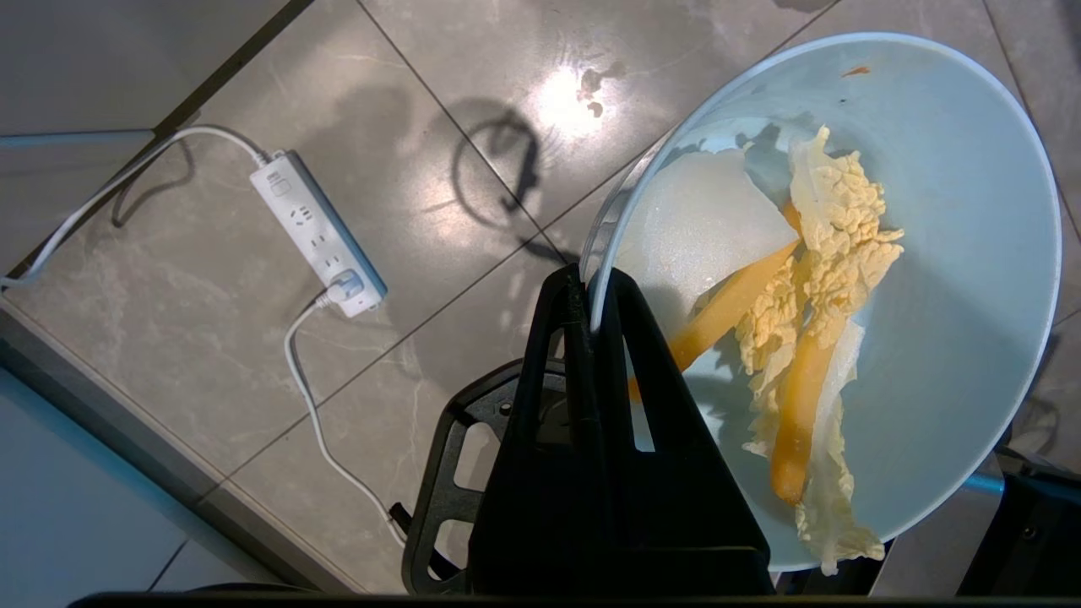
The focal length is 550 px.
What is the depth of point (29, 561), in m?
0.590
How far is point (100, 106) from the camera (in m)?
0.467
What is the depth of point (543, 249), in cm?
75.1
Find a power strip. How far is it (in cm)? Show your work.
Pixel: (287, 187)
Opposite edges: (269, 161), (372, 307)
Apparent span = sqrt((372 - 269)^2 + (307 - 161)^2) = 179 px
Real span: about 21.6 cm
Distance from the camera = focal length * real span / apparent span = 550 * 21.6 / 179 = 66.4 cm
